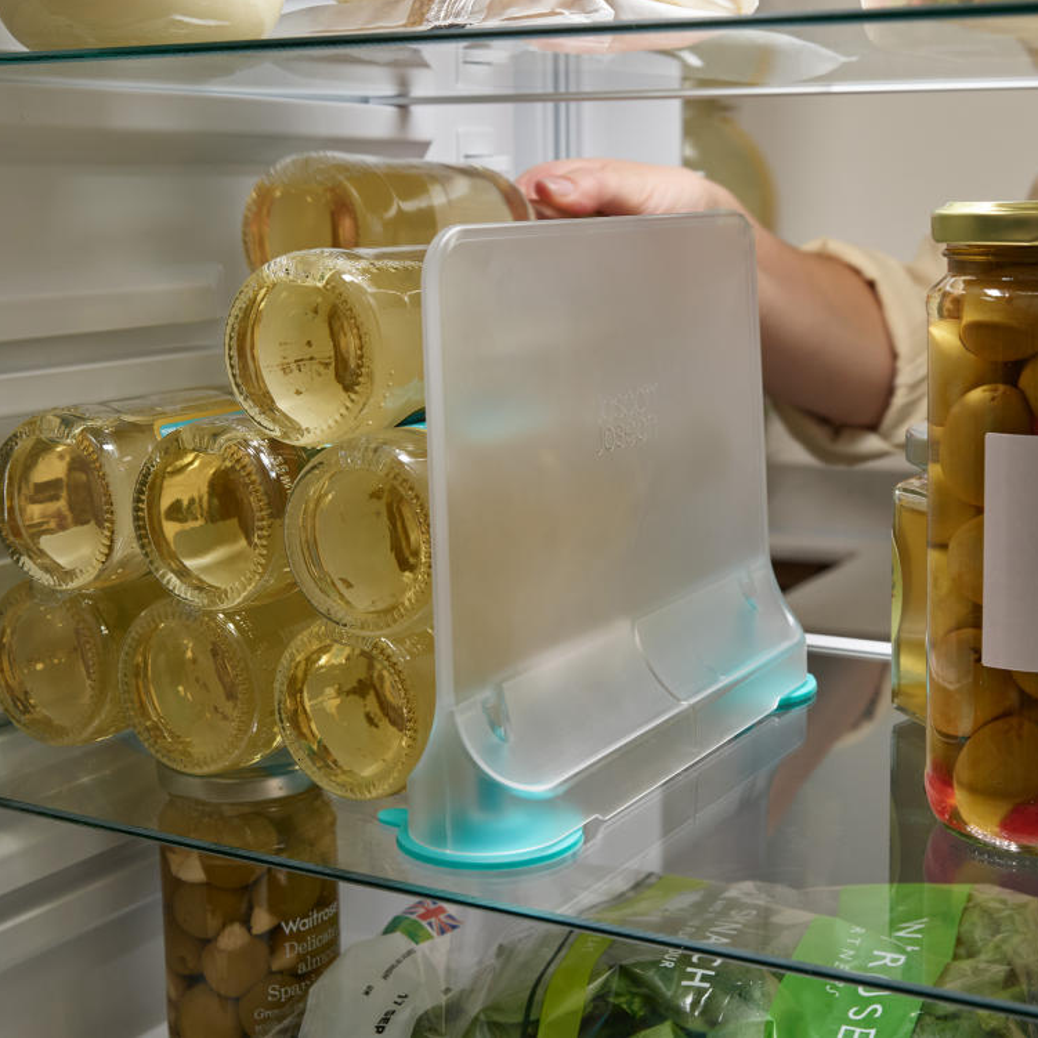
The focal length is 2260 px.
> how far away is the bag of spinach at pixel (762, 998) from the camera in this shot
75.3 cm
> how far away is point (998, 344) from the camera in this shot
64.4 cm
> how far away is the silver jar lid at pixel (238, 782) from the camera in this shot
76.9 cm
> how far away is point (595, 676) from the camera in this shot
73.1 cm
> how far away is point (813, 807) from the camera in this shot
73.8 cm
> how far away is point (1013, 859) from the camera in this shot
68.4 cm
